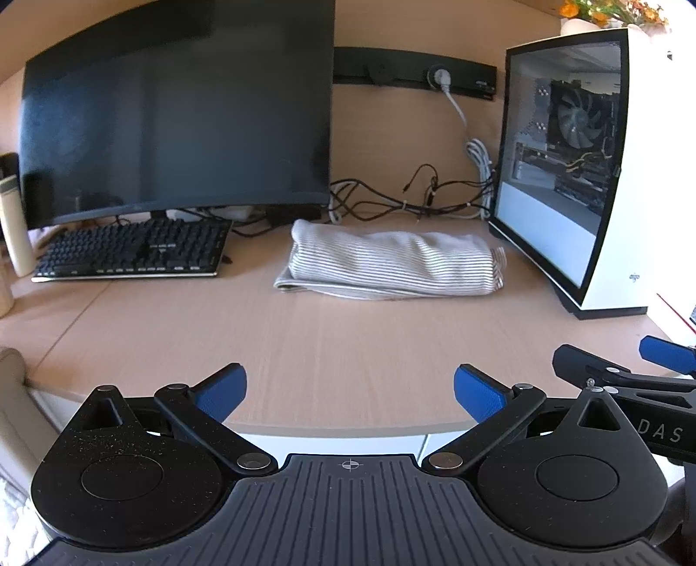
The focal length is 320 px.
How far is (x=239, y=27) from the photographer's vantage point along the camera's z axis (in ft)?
1.318

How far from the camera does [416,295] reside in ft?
1.391

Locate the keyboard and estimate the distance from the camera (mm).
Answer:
(135, 253), 478 mm

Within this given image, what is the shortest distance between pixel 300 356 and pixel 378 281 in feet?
0.469

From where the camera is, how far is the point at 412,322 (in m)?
0.389

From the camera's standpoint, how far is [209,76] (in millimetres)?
436

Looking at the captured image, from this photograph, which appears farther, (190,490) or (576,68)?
(576,68)

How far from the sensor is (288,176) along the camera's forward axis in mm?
503

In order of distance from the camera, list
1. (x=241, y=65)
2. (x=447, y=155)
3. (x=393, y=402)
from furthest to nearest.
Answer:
1. (x=447, y=155)
2. (x=241, y=65)
3. (x=393, y=402)

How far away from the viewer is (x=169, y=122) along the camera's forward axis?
46.7cm

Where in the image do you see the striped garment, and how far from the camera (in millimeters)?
[392, 266], 415 millimeters

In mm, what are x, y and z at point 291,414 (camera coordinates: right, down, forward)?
(-45, 111, 278)

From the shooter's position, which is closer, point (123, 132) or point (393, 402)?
point (393, 402)

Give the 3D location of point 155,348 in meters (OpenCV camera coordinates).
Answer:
(-0.223, 0.069, 0.342)

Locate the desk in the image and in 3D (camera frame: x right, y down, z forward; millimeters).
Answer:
(331,348), at (-11, 63, 348)

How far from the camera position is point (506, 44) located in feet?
1.819

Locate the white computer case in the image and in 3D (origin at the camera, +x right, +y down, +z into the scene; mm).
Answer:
(609, 174), at (351, -151, 299)

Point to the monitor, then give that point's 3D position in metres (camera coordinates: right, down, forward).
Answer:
[174,109], at (-0.294, -0.319, 0.457)

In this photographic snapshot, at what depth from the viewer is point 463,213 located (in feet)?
2.495

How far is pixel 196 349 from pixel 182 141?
372 mm

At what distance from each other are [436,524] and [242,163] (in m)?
0.549

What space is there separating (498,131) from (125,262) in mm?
850
